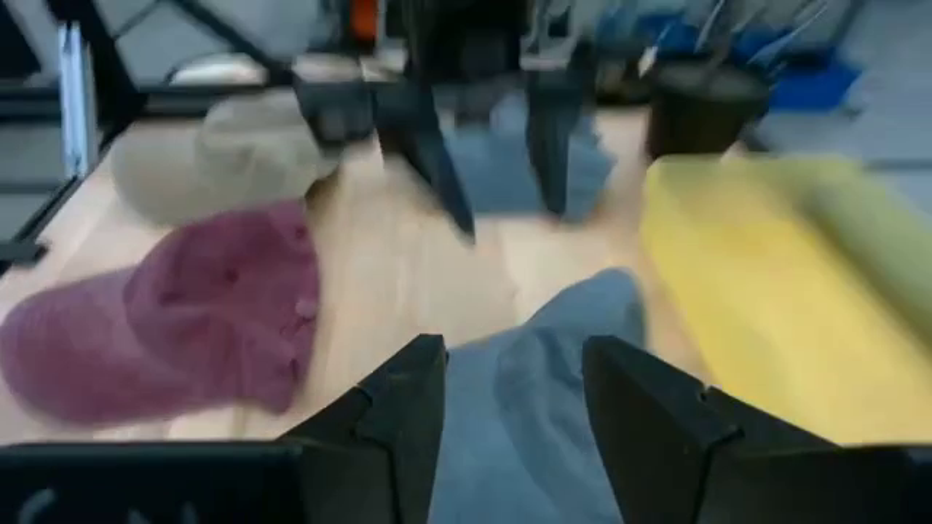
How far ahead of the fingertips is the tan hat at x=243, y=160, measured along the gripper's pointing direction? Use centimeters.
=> 33.7 cm
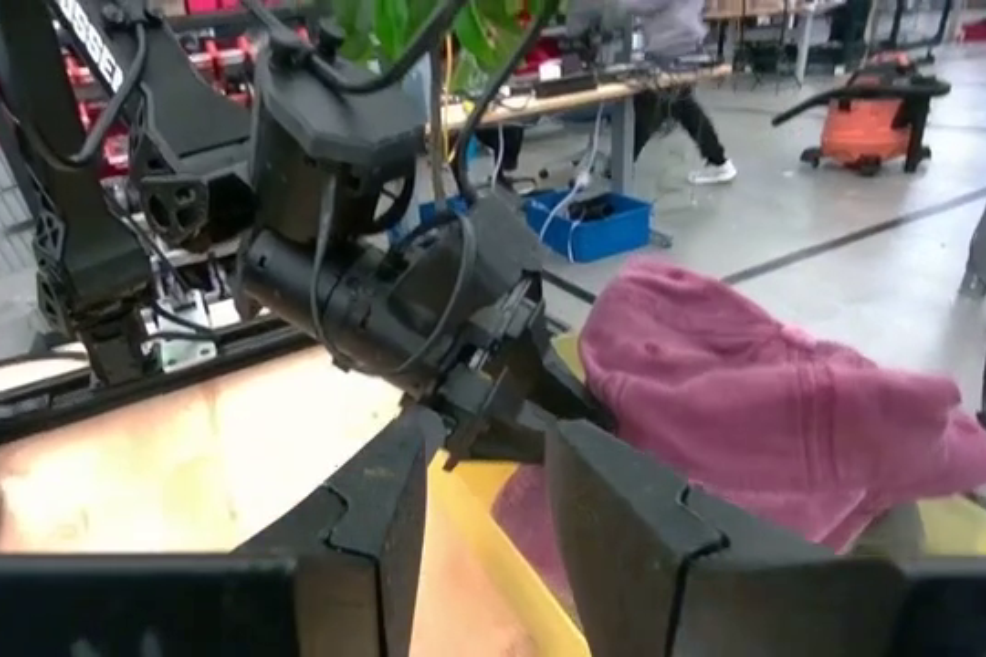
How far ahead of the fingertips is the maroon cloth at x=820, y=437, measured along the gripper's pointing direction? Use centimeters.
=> 11.1 cm
